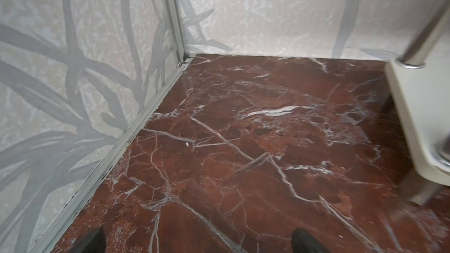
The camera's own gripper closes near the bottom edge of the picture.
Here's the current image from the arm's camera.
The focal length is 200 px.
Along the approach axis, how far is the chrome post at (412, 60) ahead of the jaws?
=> 20.9 cm
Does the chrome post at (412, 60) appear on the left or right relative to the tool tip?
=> right
